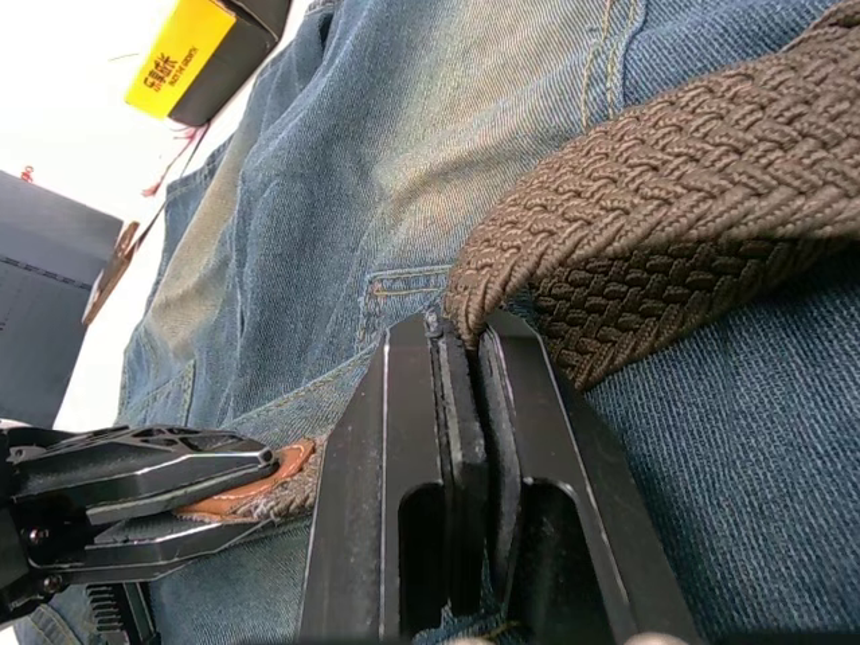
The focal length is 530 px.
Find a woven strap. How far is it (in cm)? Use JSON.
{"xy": [706, 195], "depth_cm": 6.5}
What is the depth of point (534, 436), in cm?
6.1
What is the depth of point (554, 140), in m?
0.115
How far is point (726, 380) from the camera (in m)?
0.079
